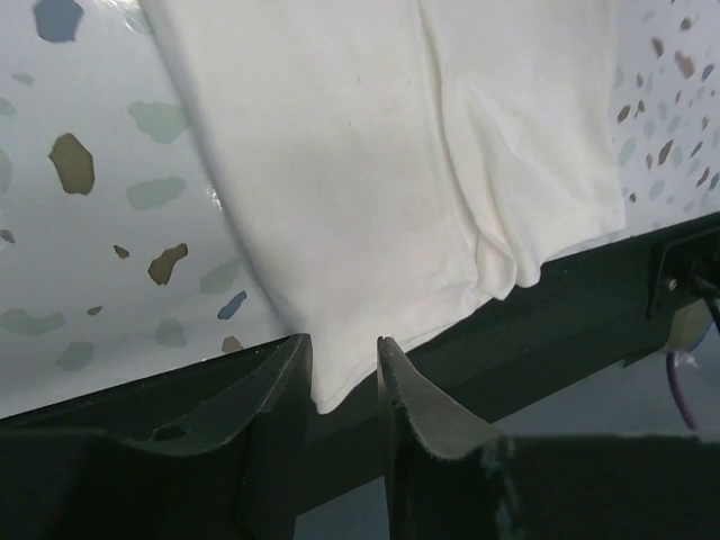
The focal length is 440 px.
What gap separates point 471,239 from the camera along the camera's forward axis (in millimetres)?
256

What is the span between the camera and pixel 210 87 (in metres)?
0.164

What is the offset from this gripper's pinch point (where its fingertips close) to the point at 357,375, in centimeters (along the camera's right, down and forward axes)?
(0.3, 2.9, 8.3)

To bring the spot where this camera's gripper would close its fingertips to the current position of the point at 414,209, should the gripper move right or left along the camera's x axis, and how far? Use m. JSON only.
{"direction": "right", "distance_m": 0.033}

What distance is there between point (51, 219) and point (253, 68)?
0.092 meters

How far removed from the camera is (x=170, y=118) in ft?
0.527

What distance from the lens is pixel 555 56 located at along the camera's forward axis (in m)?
0.244

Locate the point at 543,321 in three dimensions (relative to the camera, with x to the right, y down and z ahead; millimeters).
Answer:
(125, 34, 310)

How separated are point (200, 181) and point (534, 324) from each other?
238 millimetres

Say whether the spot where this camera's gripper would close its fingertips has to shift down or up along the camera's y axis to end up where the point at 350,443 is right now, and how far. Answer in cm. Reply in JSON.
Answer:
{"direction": "down", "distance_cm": 7.4}

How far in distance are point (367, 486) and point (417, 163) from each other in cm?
19.8

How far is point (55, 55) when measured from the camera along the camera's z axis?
13.9 centimetres

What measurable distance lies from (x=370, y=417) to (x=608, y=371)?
0.244m

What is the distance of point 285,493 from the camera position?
0.100 metres

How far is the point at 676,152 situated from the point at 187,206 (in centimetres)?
35.9

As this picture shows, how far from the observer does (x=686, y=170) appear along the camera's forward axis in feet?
1.155

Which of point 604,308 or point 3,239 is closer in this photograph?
point 3,239

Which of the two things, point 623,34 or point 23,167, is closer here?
point 23,167

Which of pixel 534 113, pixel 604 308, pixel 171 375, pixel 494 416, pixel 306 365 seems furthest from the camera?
pixel 604 308

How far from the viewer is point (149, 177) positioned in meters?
0.163

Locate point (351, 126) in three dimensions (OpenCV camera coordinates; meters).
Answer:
(-0.007, -0.066, 0.197)

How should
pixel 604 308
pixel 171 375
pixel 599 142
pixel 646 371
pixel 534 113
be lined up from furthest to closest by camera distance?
pixel 646 371
pixel 604 308
pixel 599 142
pixel 534 113
pixel 171 375

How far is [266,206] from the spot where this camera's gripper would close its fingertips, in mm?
76

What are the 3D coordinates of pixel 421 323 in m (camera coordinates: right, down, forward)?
(0.030, 0.028, 0.243)

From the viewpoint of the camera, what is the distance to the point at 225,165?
0.574 ft

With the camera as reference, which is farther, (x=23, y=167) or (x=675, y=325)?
(x=675, y=325)

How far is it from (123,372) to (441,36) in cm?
20.6
